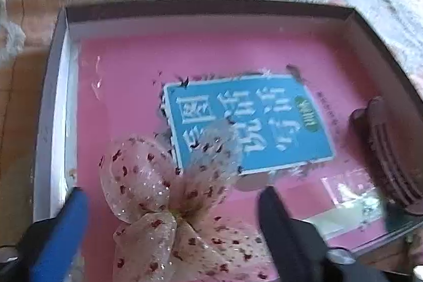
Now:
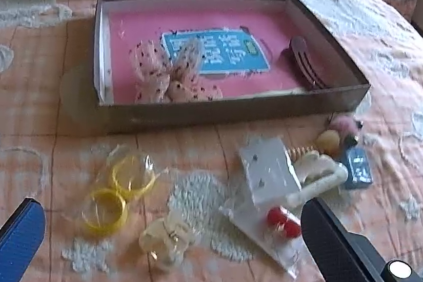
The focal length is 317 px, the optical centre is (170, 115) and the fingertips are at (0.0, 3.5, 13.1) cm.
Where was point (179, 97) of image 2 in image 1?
[194, 261]
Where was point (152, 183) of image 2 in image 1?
out of view
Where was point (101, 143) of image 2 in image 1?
out of view
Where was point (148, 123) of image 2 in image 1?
out of view
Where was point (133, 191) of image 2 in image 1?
out of view
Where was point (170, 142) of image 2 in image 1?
out of view
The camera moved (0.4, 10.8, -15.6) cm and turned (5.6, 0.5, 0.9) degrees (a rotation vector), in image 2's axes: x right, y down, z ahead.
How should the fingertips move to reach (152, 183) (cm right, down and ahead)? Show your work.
Same point in image 1: out of view, so can't triangulate
Estimated depth ≈ 25.6 cm
Right of the camera = (x - centre x) · depth / focal length = (152 - 170) · 25.6 / 317 = -1.5 cm
Down from the camera = (y - centre y) · depth / focal length = (183 - 115) · 25.6 / 317 = 5.5 cm
From the fingertips = (right, down, depth) - fingertips = (-1.5, 5.5, 25.6) - (0.0, 3.5, 13.1) = (-1.5, 2.0, 12.5) cm
Between the fingers? no
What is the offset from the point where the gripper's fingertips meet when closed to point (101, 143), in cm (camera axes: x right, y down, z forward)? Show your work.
Same point in image 1: out of view, so can't triangulate
Estimated depth ≈ 28.3 cm
Right of the camera = (x - centre x) · depth / focal length = (101 - 170) · 28.3 / 317 = -6.2 cm
Down from the camera = (y - centre y) · depth / focal length = (143 - 115) · 28.3 / 317 = 2.5 cm
From the fingertips = (right, down, depth) - fingertips = (-6.2, 2.5, 28.3) - (0.0, 3.5, 13.1) = (-6.2, -1.0, 15.2) cm
Between the fingers? no
